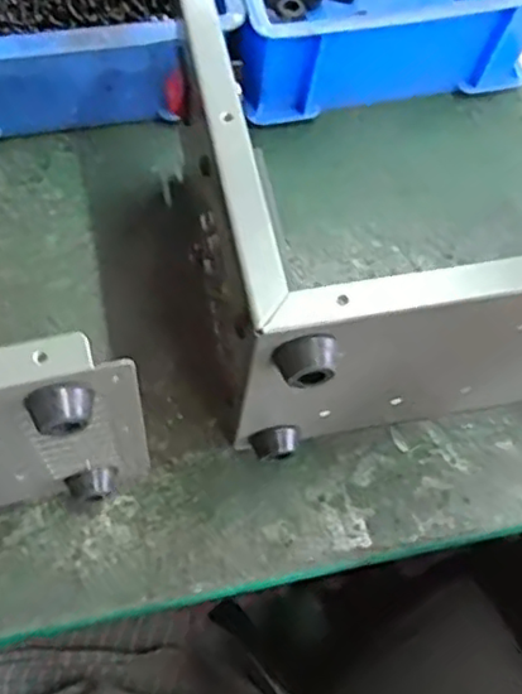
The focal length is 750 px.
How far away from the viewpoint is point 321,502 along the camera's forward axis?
39.7 cm

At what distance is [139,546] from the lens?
0.377 m

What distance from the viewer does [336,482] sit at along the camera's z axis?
404 millimetres

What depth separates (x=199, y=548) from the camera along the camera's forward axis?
0.380 metres

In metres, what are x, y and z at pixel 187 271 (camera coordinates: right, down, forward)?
(-0.044, -0.045, 0.442)

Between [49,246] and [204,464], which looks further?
[49,246]

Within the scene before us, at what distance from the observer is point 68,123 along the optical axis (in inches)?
18.43

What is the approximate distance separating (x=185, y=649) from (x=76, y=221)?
318mm

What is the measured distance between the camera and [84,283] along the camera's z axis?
437 mm

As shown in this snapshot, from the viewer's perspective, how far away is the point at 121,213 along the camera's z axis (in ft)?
1.506

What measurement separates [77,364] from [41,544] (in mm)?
157

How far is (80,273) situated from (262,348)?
199 mm

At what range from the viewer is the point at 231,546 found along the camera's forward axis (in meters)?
0.383

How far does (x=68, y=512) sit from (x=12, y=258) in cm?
16.0

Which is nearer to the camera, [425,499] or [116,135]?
[425,499]

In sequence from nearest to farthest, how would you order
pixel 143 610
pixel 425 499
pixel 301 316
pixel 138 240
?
pixel 301 316, pixel 143 610, pixel 425 499, pixel 138 240

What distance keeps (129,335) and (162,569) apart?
0.430ft

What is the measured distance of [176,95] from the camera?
0.373 metres

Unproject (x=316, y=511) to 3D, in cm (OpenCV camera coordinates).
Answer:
(2.8, 8.5, 39.5)

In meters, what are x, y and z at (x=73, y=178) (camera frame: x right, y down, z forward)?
(-0.120, -0.108, 0.464)

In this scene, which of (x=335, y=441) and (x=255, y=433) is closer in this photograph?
(x=255, y=433)

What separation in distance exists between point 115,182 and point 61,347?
234 millimetres

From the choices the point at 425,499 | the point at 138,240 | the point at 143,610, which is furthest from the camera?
the point at 138,240
